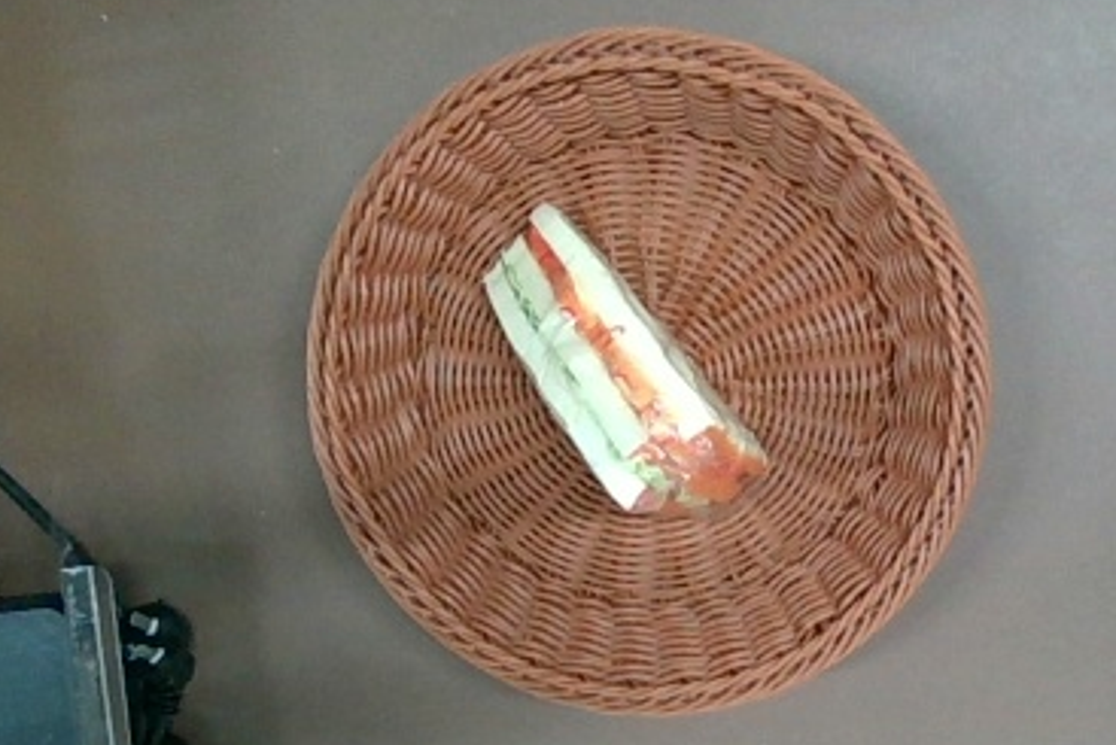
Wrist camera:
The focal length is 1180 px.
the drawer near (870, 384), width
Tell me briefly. I can't find the drawer in this picture.
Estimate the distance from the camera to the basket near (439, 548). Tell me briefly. Depth: 54.6 centimetres.
